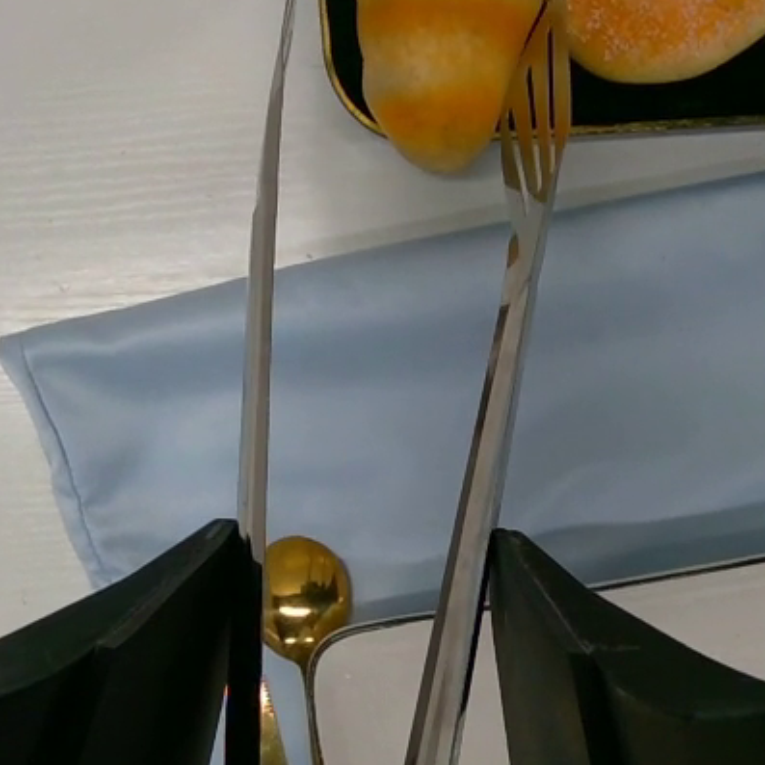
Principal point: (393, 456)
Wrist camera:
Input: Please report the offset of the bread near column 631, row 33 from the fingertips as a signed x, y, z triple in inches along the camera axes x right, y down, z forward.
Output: (3.0, -5.6, 3.0)
